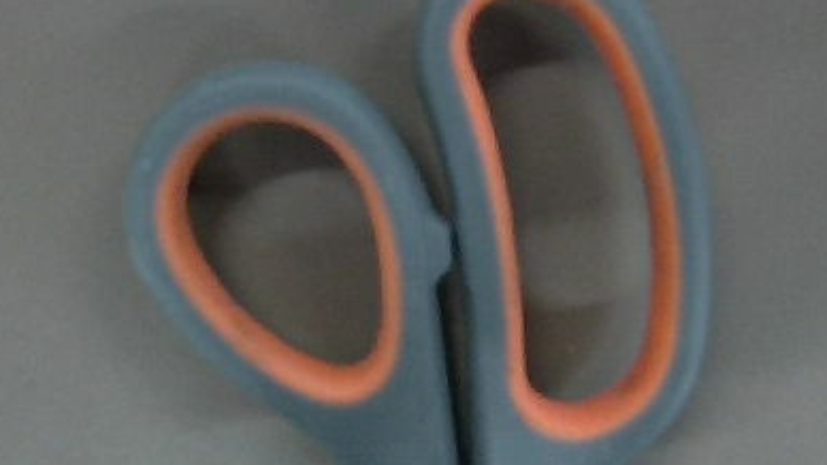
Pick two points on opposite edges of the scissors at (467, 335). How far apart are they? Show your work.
Actual size ≈ 6.7 cm
Edge pixels: (312, 437), (702, 181)
Size in the image = √((702 - 312)² + (437 - 181)²) = 467 px
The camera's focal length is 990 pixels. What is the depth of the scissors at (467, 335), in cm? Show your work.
Depth = focal length × actual size / size in the image = 990 × 6.7 / 467 = 14.2 cm
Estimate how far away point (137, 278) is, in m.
0.142
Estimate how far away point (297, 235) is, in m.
0.143
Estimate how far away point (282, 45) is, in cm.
13.8
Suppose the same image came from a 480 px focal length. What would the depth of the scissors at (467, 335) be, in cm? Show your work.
Depth = focal length × actual size / size in the image = 480 × 6.7 / 467 = 6.9 cm
